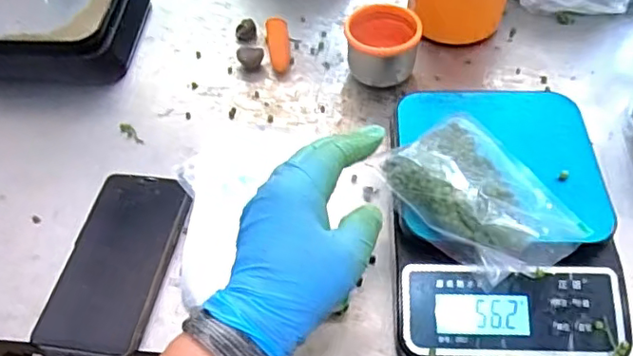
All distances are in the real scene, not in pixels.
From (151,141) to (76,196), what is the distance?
0.083m

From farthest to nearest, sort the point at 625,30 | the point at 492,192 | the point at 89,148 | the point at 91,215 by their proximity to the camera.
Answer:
the point at 625,30
the point at 89,148
the point at 91,215
the point at 492,192

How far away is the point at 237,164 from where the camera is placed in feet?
1.641

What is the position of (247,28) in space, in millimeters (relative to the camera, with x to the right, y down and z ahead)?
(-73, -159, 612)

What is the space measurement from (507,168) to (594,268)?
8.9 cm

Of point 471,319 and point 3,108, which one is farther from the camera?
point 3,108

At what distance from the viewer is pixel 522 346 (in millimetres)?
375

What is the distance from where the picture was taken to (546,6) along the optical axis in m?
0.602

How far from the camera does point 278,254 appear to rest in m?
0.307

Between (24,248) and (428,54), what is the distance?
40.9 cm

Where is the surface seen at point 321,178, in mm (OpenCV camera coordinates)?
(3, 0, 325)

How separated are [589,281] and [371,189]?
0.180 m

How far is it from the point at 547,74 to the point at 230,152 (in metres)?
0.317

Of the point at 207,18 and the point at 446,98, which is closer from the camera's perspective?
the point at 446,98

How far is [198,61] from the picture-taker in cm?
58.6

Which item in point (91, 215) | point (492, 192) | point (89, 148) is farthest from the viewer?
point (89, 148)

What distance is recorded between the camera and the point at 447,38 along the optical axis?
1.894 feet

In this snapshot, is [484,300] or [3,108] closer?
[484,300]

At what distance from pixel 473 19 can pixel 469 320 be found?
31.9 cm

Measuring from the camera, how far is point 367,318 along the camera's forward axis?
1.349ft

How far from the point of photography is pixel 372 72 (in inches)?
21.55

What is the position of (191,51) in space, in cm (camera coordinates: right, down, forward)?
(-12.9, -13.1, 59.5)

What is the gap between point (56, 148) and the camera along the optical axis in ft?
1.721
